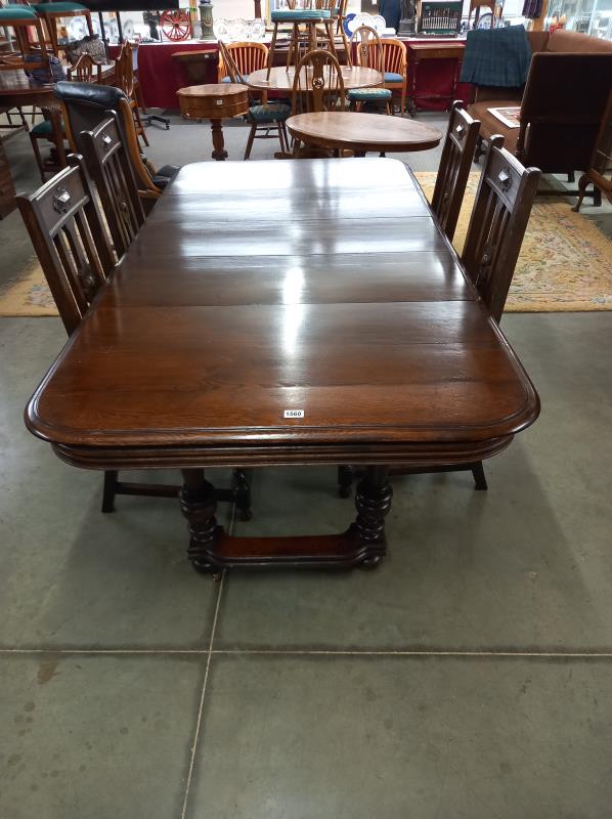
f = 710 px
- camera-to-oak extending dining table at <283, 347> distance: 1.70m
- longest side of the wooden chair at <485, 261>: 0.94m
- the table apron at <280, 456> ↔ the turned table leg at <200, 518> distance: 0.59m
